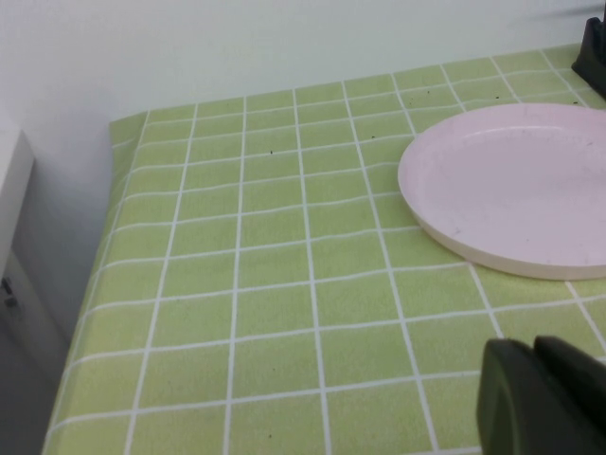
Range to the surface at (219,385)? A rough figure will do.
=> I'd estimate 34 centimeters.
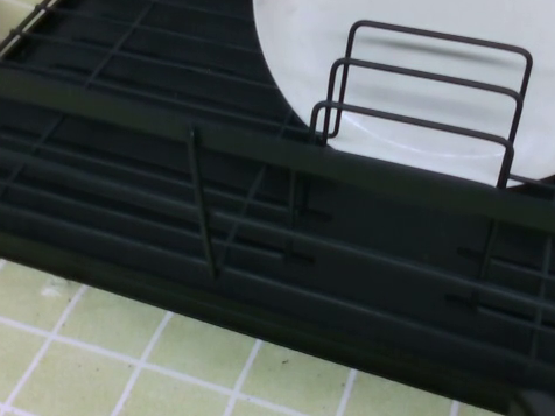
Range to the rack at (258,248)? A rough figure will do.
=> I'd estimate 38 centimeters.
